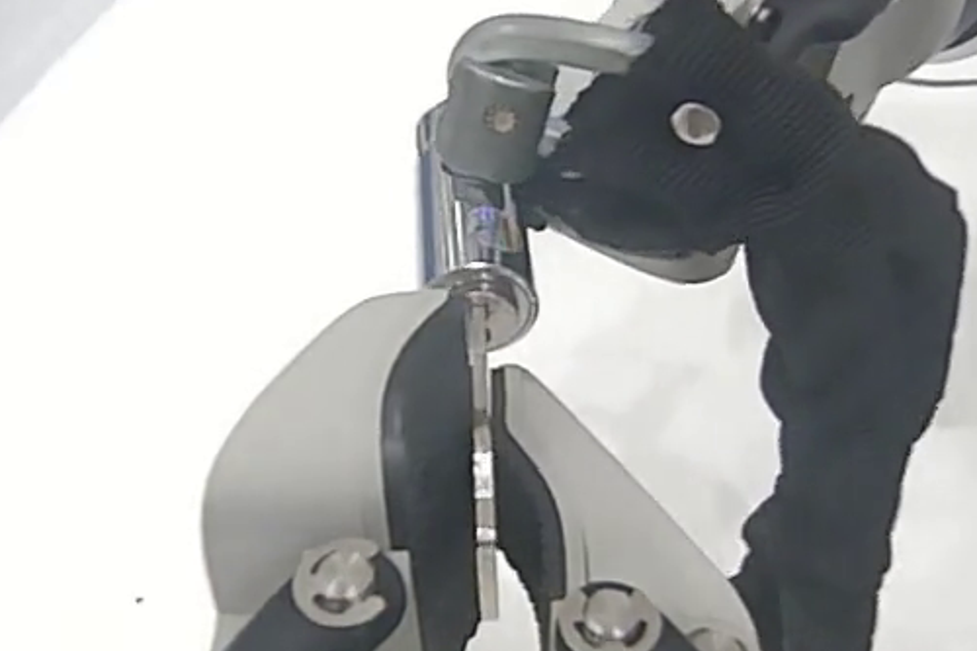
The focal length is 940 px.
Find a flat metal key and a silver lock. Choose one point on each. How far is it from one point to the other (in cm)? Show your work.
Flat metal key: pixel (483, 450), depth ≈ 11.6 cm
Silver lock: pixel (489, 157), depth ≈ 15.0 cm
Difference across the image ≈ 4.4 cm
Depth difference = 15.0 − 11.6 = 3.4 cm
Straight-line distance = √(difference across the image² + depth difference²) = √(4.4² + 3.4²) = 5.6 cm
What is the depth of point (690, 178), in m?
0.150
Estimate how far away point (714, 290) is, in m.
0.444
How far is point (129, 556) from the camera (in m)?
0.384
